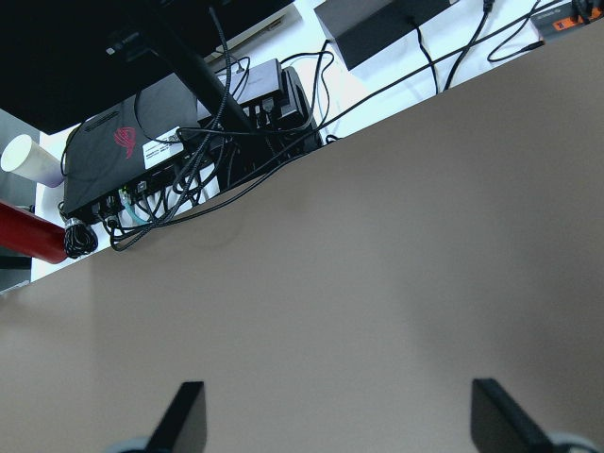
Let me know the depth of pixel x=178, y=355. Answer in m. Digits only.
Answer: 0.558
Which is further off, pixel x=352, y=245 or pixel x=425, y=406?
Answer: pixel x=352, y=245
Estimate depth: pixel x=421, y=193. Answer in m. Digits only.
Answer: 0.507
